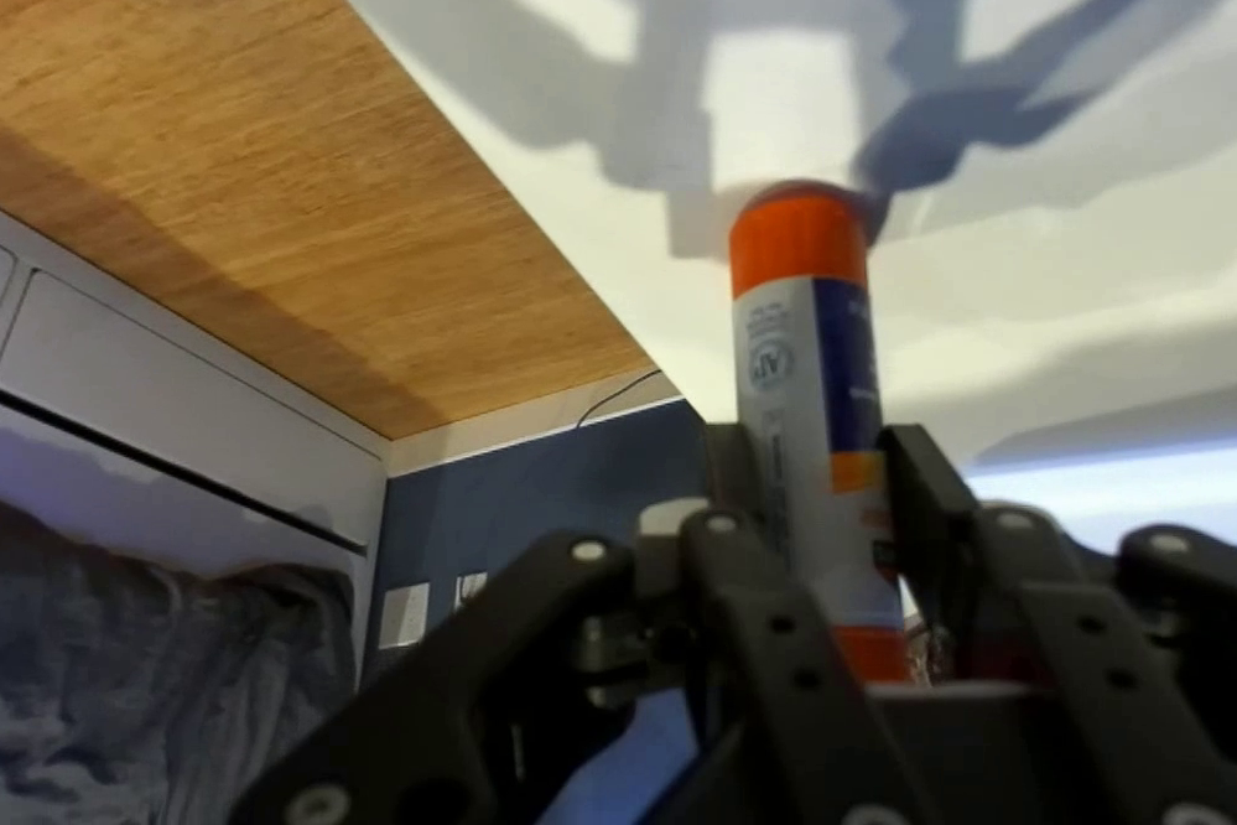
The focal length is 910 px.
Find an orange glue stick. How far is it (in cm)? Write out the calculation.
Position in the image: (810, 403)
Opposite edges: (747, 440), (881, 428)
Span in the image = sqrt((881 - 747)**2 + (440 - 428)**2) = 135 px
True span ~ 2.3 cm
Distance = focal length * true span / span in the image = 910 * 2.3 / 135 = 15.5 cm
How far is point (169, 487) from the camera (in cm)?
144.3
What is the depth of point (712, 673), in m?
0.10
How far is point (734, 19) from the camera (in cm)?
14.5
